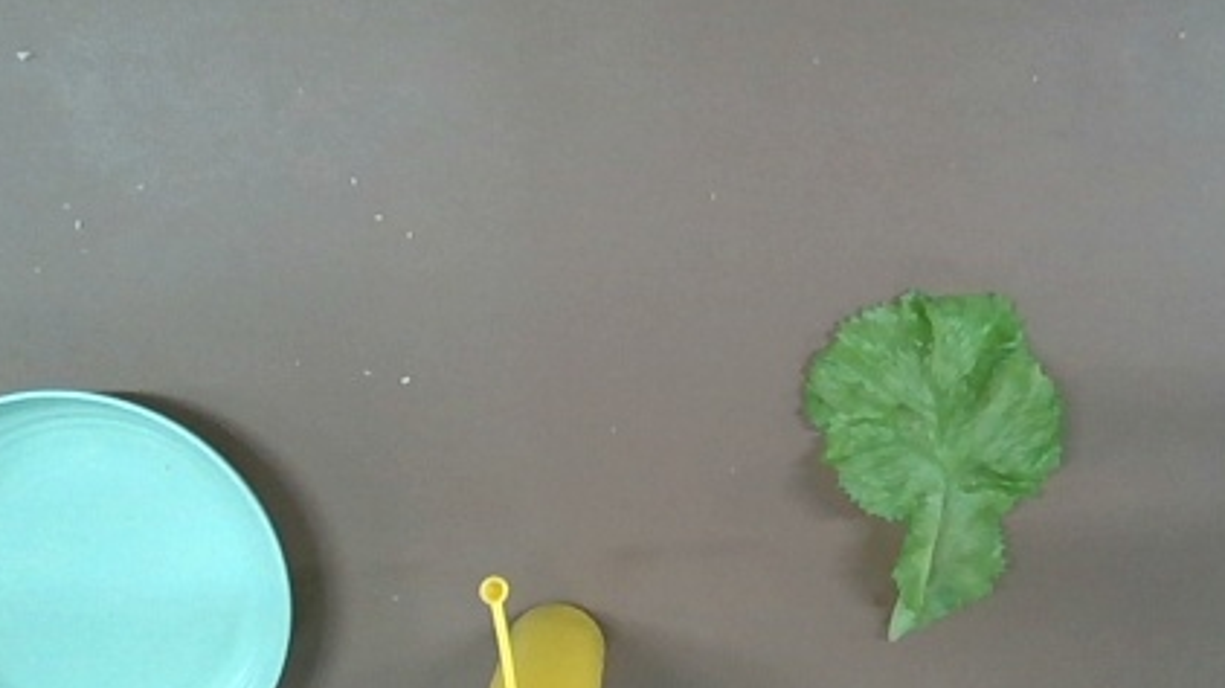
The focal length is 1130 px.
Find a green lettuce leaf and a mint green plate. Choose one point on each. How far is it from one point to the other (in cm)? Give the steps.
Green lettuce leaf: pixel (933, 407), depth ≈ 53.5 cm
Mint green plate: pixel (68, 596), depth ≈ 53.1 cm
Offset across the image ≈ 42.2 cm
Depth offset = 53.5 − 53.1 = 0.4 cm
Total distance = √(offset across the image² + depth offset²) = √(42.2² + 0.4²) = 42.2 cm
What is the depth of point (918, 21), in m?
0.520
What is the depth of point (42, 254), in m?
0.517
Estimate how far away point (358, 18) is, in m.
0.509
